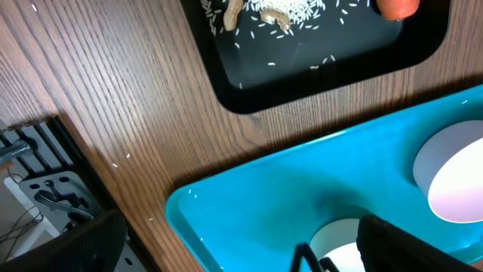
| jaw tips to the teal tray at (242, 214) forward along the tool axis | 18 cm |
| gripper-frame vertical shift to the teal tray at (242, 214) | 17 cm down |
